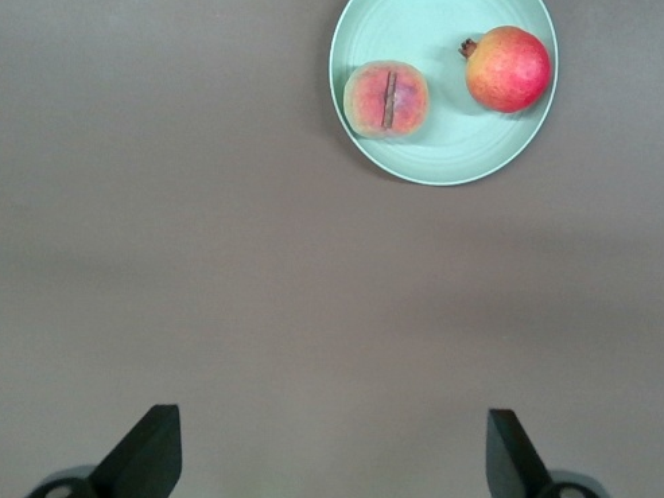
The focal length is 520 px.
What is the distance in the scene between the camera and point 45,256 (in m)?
0.596

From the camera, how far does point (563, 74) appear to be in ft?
1.684

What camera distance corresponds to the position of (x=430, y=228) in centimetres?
56.7

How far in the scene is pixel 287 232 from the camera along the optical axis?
0.576 metres

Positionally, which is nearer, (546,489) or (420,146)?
(546,489)

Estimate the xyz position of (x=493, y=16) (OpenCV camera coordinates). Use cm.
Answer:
(16.1, -23.1, 49.8)

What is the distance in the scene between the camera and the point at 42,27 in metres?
0.526

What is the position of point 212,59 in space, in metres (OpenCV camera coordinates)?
(-0.120, -0.191, 0.527)

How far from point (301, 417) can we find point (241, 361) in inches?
3.99

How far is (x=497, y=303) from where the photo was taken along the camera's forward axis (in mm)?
588

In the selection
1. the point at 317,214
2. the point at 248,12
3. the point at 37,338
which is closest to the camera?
the point at 248,12

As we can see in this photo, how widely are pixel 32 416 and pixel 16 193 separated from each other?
274mm

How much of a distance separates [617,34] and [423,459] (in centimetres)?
53.5

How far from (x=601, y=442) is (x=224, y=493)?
47.9 cm

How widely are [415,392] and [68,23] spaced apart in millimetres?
544

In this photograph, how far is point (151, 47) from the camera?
0.526 meters

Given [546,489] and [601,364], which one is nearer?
[546,489]

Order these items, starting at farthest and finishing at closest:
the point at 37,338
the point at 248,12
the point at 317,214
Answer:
the point at 37,338 > the point at 317,214 > the point at 248,12

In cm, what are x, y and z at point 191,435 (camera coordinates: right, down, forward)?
(-16.9, 22.7, 65.5)

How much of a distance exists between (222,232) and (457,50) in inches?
12.29

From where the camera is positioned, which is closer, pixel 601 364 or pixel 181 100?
pixel 181 100

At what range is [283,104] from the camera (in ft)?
1.760

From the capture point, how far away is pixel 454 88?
1.708 ft
